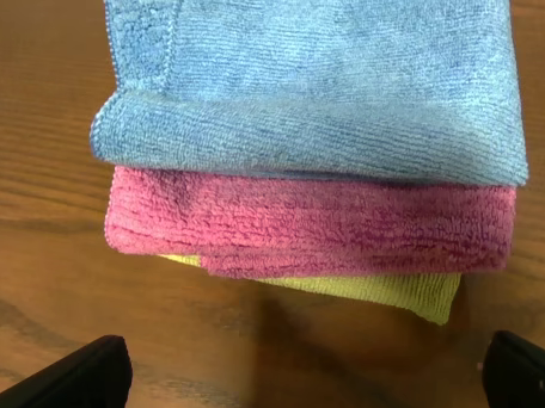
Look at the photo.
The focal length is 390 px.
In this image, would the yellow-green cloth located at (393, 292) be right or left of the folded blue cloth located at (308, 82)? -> right
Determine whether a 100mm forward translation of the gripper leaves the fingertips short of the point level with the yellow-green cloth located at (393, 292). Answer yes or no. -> no
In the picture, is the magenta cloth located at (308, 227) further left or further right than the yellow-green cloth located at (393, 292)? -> left
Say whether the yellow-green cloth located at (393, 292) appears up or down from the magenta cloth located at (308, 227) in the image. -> down
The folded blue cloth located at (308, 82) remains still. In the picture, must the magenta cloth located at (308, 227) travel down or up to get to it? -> up
